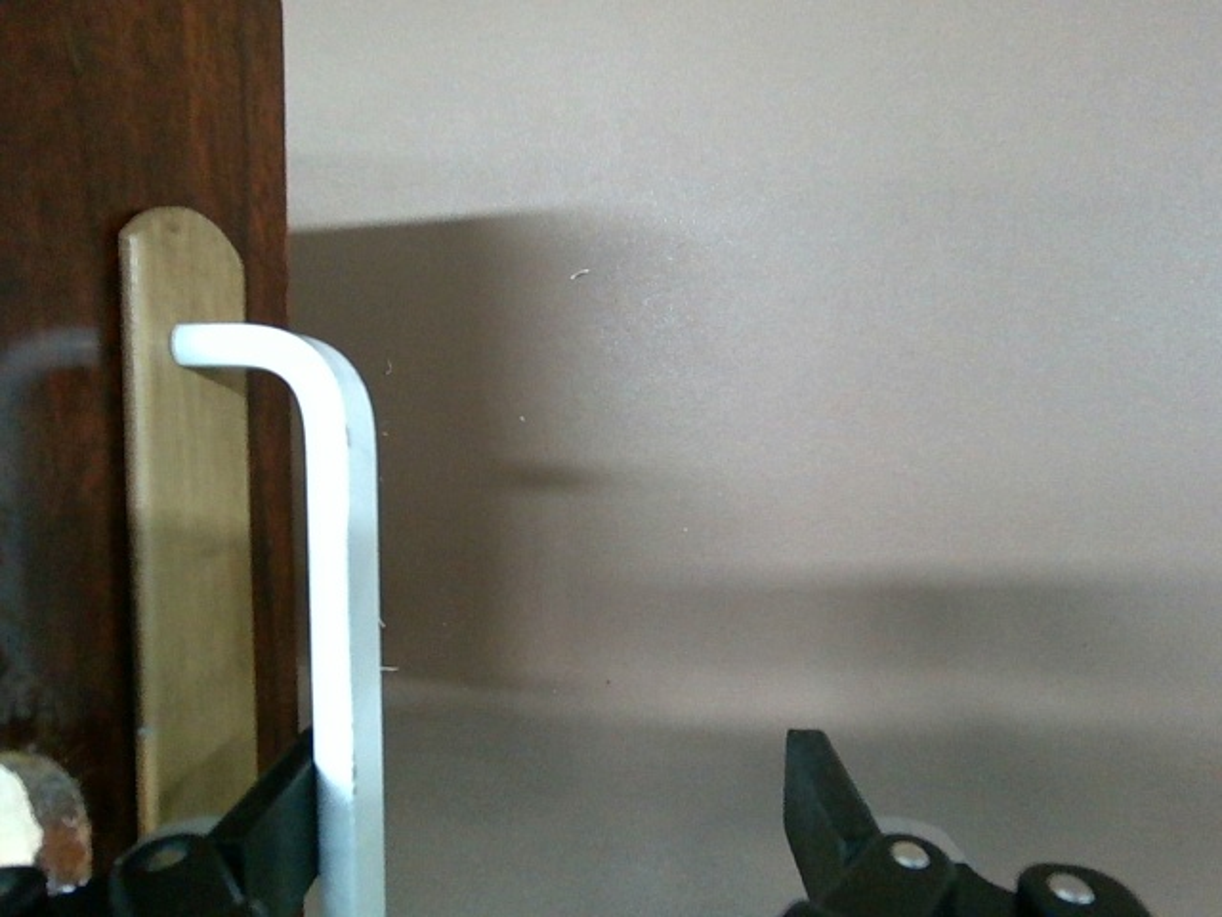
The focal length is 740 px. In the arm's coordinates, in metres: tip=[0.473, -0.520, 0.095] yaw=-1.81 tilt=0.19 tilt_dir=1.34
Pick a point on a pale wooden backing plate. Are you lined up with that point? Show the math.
Pale wooden backing plate: pixel (188, 459)
Going straight down, the gripper lands at: (642, 614)
Offset right in the picture ≈ -0.064 m
Offset up in the picture ≈ 0.067 m
Picture right, in the arm's axes = (cos(yaw), sin(yaw)) = (cos(-1.81), sin(-1.81)) = (-0.237, -0.972)
Picture up, in the arm's axes = (-sin(yaw), cos(yaw)) = (0.972, -0.237)
Move = offset right · picture right + offset up · picture up = -0.064 · (-0.237, -0.972) + 0.067 · (0.972, -0.237) = (0.080, 0.046) m
Goal = tip + move = (0.473, -0.520) + (0.080, 0.046) = (0.553, -0.474) m
Distance to move = √(0.080² + 0.046²) = 0.092 m
Lined up (within 0.02 m)? 0.092 ≥ 0.02, so no
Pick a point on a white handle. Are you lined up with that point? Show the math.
White handle: pixel (333, 400)
Going straight down, the gripper lands at: (642, 614)
Offset right in the picture ≈ -0.028 m
Offset up in the picture ≈ 0.078 m
Picture right, in the arm's axes = (cos(yaw), sin(yaw)) = (cos(-1.81), sin(-1.81)) = (-0.237, -0.972)
Picture up, in the arm's axes = (-sin(yaw), cos(yaw)) = (0.972, -0.237)
Move = offset right · picture right + offset up · picture up = -0.028 · (-0.237, -0.972) + 0.078 · (0.972, -0.237) = (0.082, 0.009) m
Goal = tip + move = (0.473, -0.520) + (0.082, 0.009) = (0.555, -0.511) m
Distance to move = √(0.082² + 0.009²) = 0.082 m
Lined up (within 0.02 m)? 0.082 ≥ 0.02, so no
